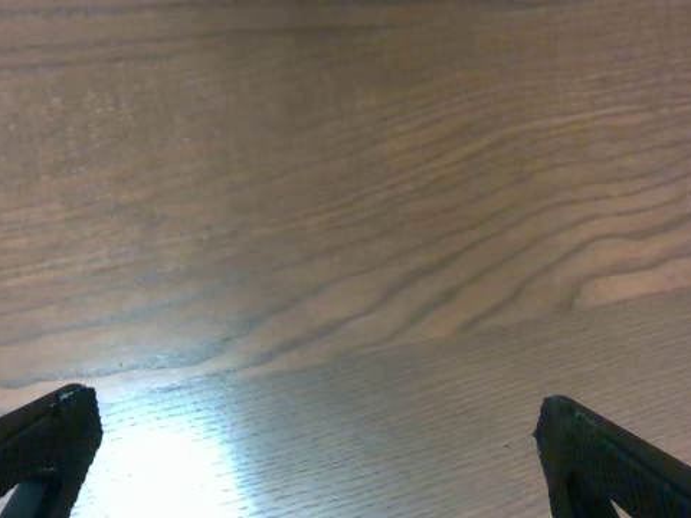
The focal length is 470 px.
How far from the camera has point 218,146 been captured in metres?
0.264

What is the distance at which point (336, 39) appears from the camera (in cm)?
27.1

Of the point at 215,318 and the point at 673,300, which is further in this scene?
the point at 673,300

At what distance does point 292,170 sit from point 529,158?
0.485ft

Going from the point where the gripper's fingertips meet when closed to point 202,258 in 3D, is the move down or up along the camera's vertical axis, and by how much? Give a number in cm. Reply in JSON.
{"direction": "up", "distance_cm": 3.5}

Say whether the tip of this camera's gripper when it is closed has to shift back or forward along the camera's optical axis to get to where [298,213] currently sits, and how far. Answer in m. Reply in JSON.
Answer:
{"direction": "forward", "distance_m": 0.180}

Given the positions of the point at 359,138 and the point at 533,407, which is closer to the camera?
the point at 359,138

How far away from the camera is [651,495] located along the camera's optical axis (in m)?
0.068

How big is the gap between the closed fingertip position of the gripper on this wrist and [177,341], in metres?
0.197

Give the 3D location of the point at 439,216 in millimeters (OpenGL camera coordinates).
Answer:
(57, 26, -291)

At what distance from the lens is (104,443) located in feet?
0.868

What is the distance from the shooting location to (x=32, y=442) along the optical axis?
7.2 cm

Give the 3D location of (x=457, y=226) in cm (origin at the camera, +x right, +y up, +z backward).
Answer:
(6.8, 2.0, -29.3)

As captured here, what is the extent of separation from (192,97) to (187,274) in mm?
101

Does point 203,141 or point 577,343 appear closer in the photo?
point 203,141

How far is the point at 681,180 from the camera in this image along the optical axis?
31.9 cm

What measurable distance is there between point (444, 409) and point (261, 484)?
123mm

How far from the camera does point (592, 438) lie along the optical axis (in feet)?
0.265

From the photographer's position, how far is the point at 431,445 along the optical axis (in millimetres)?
302

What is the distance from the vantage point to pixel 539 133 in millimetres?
299

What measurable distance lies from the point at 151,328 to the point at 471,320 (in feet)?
0.639

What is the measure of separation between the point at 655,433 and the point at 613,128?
0.207 meters

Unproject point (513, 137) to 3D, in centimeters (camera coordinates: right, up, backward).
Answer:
(10.3, 7.5, -29.6)

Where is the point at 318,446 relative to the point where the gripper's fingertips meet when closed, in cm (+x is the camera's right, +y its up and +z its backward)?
(-1.0, -8.2, -19.4)

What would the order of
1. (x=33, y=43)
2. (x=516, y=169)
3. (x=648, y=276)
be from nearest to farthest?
(x=33, y=43), (x=516, y=169), (x=648, y=276)

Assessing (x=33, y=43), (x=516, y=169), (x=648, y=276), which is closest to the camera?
(x=33, y=43)

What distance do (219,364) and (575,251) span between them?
235 millimetres
